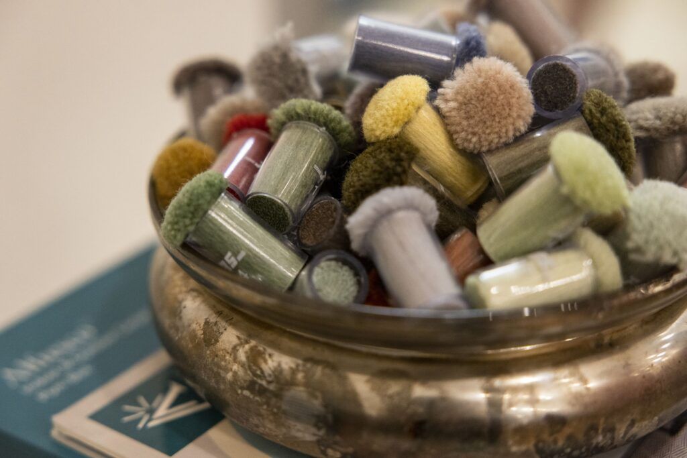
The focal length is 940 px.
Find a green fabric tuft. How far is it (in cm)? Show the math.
Pixel: (314, 117)
Edge pixels: (273, 110), (354, 131)
Span in the image = sqrt((354 - 273)^2 + (131 - 110)^2) = 84 px
True span: about 3.3 cm
Depth = focal length * true span / span in the image = 940 * 3.3 / 84 = 36.9 cm
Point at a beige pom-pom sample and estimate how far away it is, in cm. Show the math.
Pixel: (486, 104)
Edge pixels: (450, 132), (522, 76)
Span in the image = sqrt((522 - 450)^2 + (132 - 76)^2) = 91 px
True span: about 3.3 cm
Depth = focal length * true span / span in the image = 940 * 3.3 / 91 = 34.1 cm
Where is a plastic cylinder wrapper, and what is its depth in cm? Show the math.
Pixel: (533, 281)
Edge pixels: (465, 292), (594, 269)
Span in the image = sqrt((594 - 465)^2 + (292 - 269)^2) = 131 px
True span: about 4.4 cm
Depth = focal length * true span / span in the image = 940 * 4.4 / 131 = 31.6 cm
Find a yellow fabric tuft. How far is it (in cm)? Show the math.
Pixel: (179, 167)
Edge pixels: (155, 194), (202, 143)
Span in the image = sqrt((202 - 155)^2 + (194 - 143)^2) = 69 px
True span: about 2.9 cm
Depth = focal length * true span / span in the image = 940 * 2.9 / 69 = 39.5 cm
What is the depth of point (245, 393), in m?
0.34
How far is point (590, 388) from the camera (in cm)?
32.4
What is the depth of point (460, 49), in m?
0.38
